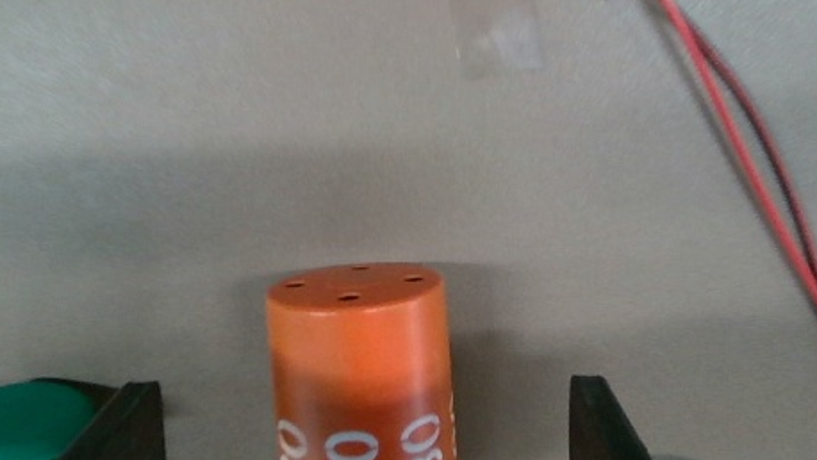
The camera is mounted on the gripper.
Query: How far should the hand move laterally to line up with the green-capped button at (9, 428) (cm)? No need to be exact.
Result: left 10
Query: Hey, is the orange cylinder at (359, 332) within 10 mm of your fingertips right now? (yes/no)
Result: No
